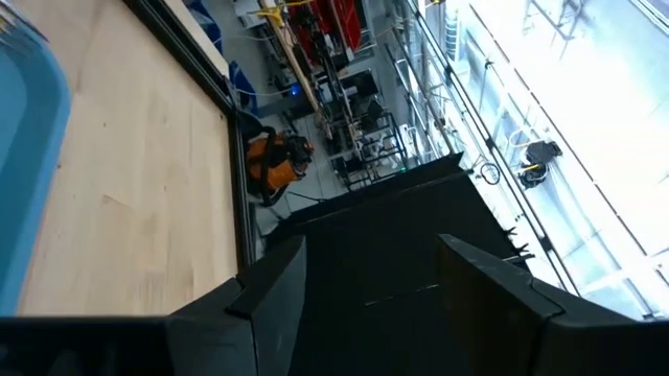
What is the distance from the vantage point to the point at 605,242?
120.04 inches

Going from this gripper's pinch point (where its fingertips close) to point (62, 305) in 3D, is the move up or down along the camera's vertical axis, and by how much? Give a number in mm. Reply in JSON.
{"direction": "down", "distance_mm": 71}

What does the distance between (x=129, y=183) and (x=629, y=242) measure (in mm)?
3676

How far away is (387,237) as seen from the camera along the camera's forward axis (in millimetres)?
2444

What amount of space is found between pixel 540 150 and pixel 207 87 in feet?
12.425

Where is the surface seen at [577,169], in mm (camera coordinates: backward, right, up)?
(-3165, 2291, 193)

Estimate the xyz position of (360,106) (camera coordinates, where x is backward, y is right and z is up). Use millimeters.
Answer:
(-4436, 313, 1107)

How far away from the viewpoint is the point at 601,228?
3.052 meters

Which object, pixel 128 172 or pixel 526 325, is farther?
pixel 128 172

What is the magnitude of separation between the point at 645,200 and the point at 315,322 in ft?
8.841

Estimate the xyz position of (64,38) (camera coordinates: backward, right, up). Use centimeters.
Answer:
(-34.7, -28.4, 15.8)

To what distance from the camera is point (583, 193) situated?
3172 millimetres

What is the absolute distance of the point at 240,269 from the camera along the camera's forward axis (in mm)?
549

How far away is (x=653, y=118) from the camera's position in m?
2.370

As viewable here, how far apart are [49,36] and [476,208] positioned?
8.051 ft

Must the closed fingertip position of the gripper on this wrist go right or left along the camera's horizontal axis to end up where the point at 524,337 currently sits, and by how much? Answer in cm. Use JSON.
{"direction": "right", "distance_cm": 2.4}

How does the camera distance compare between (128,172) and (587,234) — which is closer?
(128,172)

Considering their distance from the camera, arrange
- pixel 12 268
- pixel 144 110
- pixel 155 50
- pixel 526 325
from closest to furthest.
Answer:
pixel 526 325
pixel 12 268
pixel 144 110
pixel 155 50

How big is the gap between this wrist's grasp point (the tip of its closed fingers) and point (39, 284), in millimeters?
275

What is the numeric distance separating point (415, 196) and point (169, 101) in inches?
90.72

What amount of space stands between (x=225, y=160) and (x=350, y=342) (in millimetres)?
1706

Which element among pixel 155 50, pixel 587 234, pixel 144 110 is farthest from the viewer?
pixel 587 234

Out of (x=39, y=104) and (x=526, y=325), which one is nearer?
(x=526, y=325)

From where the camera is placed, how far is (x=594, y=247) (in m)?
3.191

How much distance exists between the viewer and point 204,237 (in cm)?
48.1

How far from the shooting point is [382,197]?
8.927 feet

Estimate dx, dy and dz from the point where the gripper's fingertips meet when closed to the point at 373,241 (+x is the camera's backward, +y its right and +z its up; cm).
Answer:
(-233.8, 26.0, -35.7)
